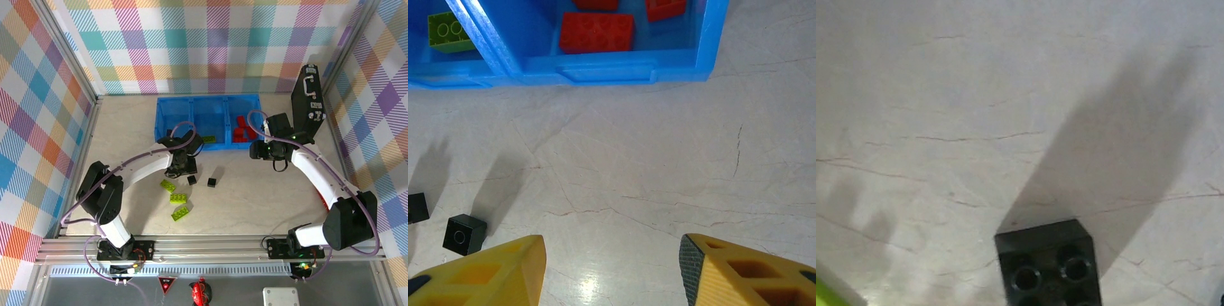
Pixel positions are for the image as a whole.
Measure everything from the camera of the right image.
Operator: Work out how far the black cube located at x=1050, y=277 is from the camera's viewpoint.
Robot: ~0.144 m
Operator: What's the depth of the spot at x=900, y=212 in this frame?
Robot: ~0.154 m
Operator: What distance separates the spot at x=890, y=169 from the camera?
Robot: ~0.151 m
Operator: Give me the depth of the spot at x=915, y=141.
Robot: ~0.150 m
